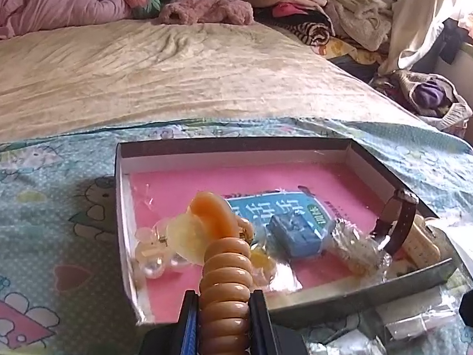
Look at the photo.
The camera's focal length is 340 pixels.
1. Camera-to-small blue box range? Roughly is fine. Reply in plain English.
Estimated at 279 millimetres.
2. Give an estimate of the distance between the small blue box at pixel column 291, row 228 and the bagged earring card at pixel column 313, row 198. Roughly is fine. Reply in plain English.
~94 millimetres
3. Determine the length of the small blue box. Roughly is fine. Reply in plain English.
45 millimetres end to end.
